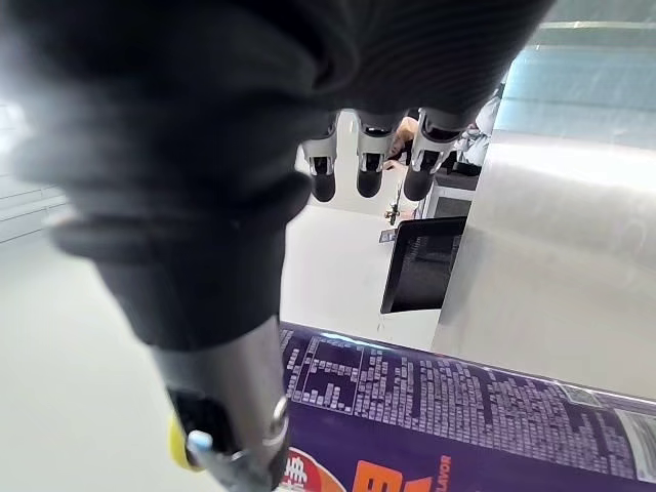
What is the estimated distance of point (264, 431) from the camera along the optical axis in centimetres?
7.6

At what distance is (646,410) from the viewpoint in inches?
4.39

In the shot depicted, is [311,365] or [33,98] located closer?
[33,98]

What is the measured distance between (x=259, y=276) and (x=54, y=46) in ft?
0.140

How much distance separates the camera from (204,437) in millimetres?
72

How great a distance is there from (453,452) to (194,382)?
0.085 meters

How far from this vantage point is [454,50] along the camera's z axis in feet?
0.204

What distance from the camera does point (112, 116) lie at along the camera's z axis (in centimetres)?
4.2

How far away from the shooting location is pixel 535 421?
10.4cm

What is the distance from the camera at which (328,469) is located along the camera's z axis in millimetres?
102

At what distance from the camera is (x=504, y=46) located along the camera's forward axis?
0.204ft

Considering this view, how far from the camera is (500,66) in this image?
0.222 ft

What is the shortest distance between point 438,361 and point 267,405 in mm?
78

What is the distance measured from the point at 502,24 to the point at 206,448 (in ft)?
0.354

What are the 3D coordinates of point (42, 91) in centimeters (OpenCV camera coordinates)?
(-3.6, -2.2, 4.0)

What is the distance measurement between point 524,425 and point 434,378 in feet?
0.101

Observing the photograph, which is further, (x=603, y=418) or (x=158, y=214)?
(x=603, y=418)

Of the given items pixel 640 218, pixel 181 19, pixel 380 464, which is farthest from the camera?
pixel 640 218

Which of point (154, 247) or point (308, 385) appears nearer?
point (154, 247)

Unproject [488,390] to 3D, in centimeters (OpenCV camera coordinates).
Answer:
(6.2, 4.8, 11.3)

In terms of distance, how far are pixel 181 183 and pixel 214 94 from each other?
1.4 centimetres

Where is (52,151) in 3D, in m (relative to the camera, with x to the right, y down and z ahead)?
(-0.038, -0.015, 0.044)

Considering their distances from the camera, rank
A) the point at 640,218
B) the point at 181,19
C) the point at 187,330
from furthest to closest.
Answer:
the point at 640,218
the point at 187,330
the point at 181,19
